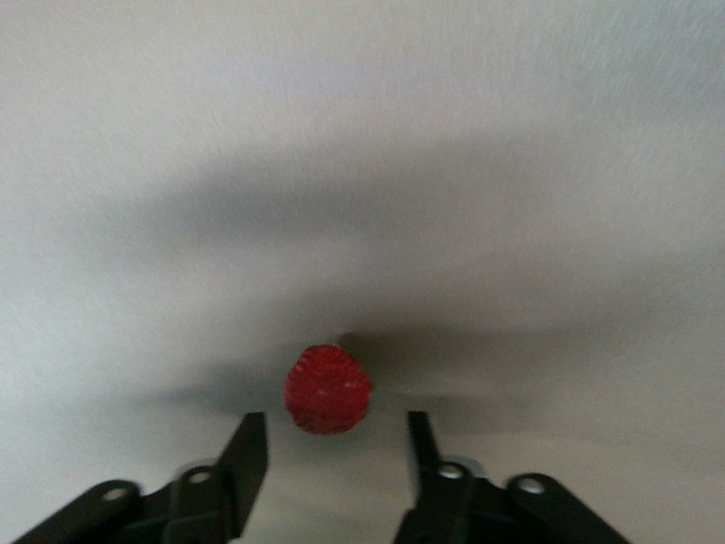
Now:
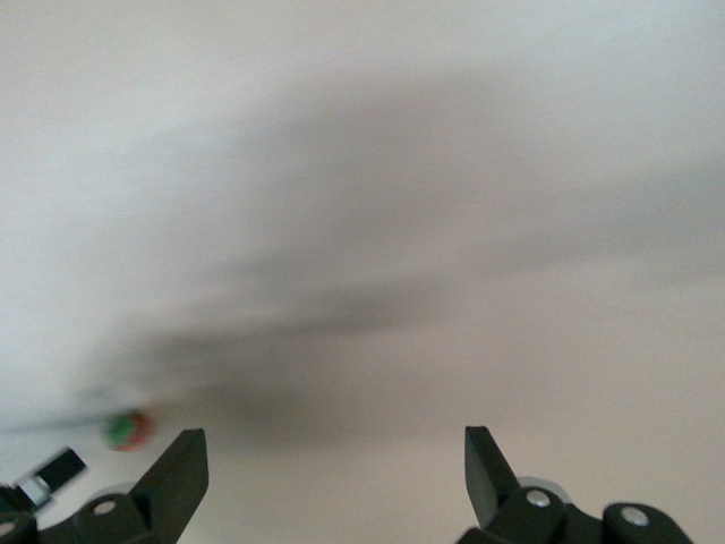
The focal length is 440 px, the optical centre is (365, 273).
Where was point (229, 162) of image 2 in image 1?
out of view
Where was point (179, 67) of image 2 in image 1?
out of view
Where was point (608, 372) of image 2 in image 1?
out of view
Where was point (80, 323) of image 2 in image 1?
[218, 188]
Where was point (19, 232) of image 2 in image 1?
out of view
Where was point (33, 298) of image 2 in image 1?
[121, 139]
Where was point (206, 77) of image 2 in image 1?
out of view
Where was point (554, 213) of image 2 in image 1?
out of view
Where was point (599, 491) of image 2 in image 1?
out of view
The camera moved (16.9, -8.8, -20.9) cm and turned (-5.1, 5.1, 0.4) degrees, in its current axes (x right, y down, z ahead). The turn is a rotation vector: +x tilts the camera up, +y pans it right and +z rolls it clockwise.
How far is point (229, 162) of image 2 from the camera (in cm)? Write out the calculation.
Match in image 1: out of view, so can't triangulate
Depth ≈ 27.5 cm
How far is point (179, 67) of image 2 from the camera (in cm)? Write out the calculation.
Match in image 1: out of view, so can't triangulate
Depth ≈ 25.6 cm
